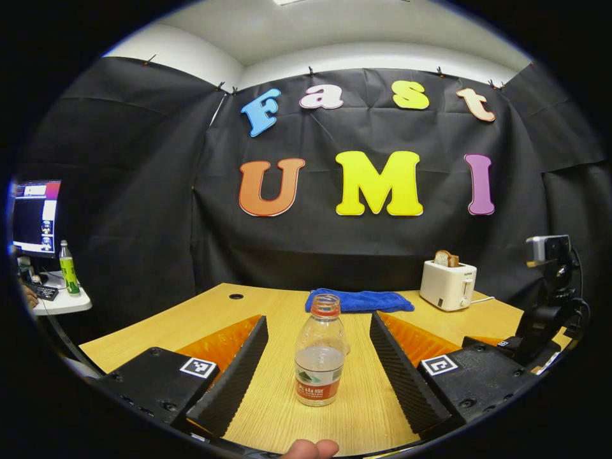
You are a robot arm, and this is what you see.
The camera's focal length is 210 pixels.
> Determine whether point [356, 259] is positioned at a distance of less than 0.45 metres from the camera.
nope
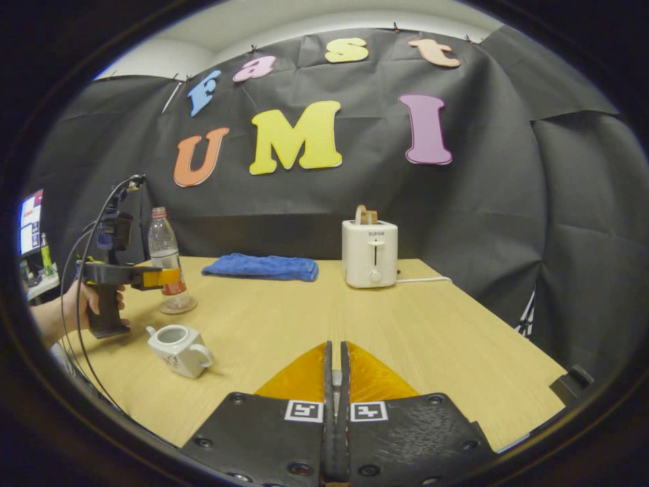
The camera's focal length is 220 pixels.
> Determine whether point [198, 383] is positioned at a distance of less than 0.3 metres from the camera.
yep
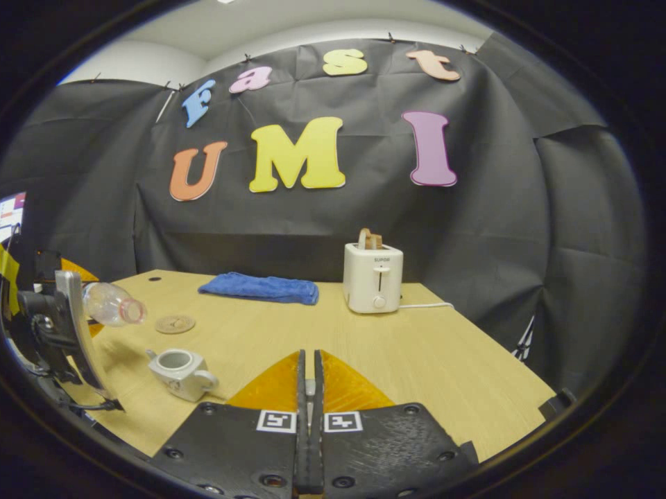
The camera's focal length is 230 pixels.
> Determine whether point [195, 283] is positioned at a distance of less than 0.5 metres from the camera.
nope
